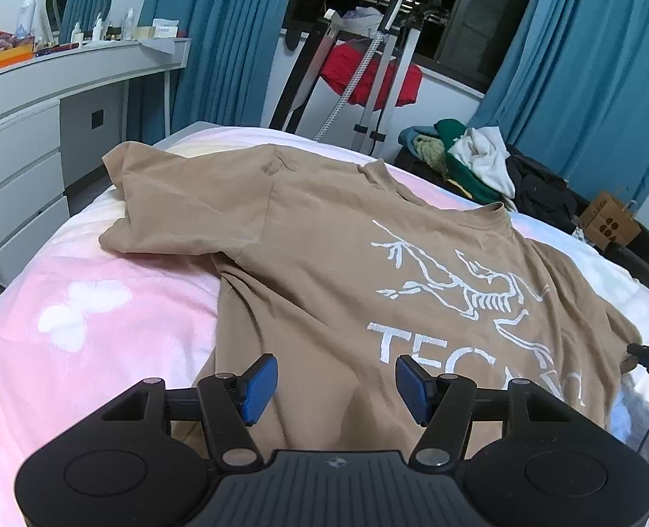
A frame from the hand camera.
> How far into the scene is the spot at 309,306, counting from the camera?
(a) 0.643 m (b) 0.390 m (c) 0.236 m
c
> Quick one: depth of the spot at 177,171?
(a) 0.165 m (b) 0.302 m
b
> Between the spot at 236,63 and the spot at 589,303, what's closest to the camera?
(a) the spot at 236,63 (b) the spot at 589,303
b
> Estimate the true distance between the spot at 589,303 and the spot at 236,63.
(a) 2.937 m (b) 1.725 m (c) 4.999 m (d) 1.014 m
b
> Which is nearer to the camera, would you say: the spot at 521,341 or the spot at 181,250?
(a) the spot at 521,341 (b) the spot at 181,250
b
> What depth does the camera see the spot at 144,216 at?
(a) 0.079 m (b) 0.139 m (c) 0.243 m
c
